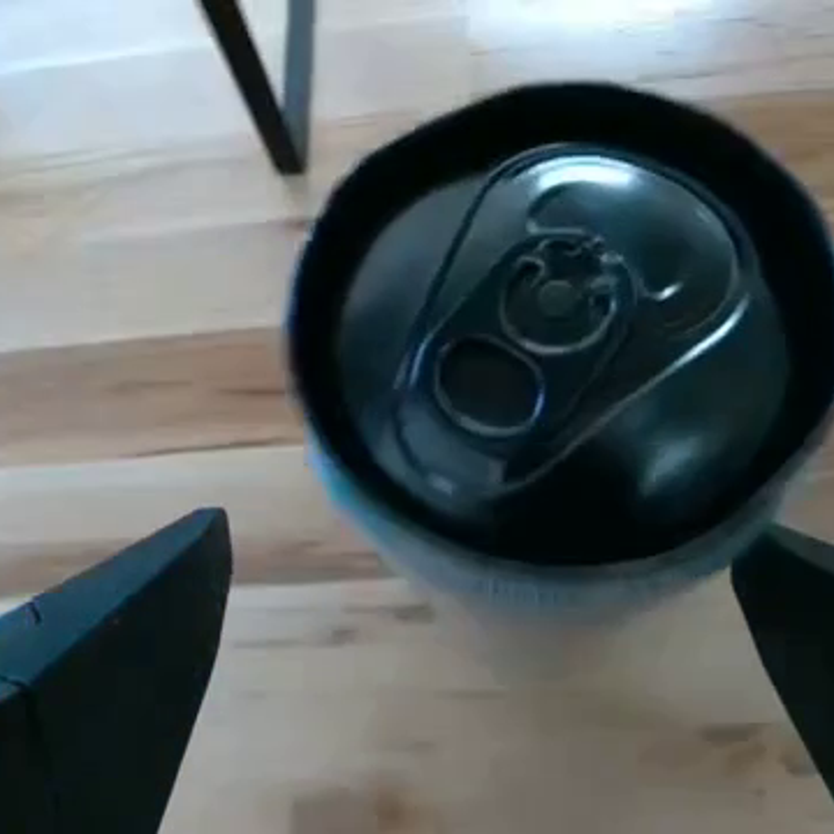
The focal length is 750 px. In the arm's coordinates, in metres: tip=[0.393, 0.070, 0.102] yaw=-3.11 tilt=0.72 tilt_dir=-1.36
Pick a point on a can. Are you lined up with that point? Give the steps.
Can: at (566, 348)
Spot straight below the gripper: (502, 543)
Gap right in the picture ≈ 0.011 m
Gap up in the picture ≈ 0.022 m
Picture right, in the arm's axes = (cos(yaw), sin(yaw)) = (cos(-3.11), sin(-3.11)) = (-1.000, -0.032)
Picture up, in the arm's axes = (-sin(yaw), cos(yaw)) = (0.032, -1.000)
Move = gap right × picture right + gap up × picture up = 0.011 × (-1.000, -0.032) + 0.022 × (0.032, -1.000) = (-0.010, -0.022) m
New position = tip + move = (0.393, 0.070) + (-0.010, -0.022) = (0.383, 0.048) m
Length of the move = √((-0.010)² + (-0.022)²) = 0.024 m
Lined up (within 0.02 m)? 0.024 ≥ 0.02, so no
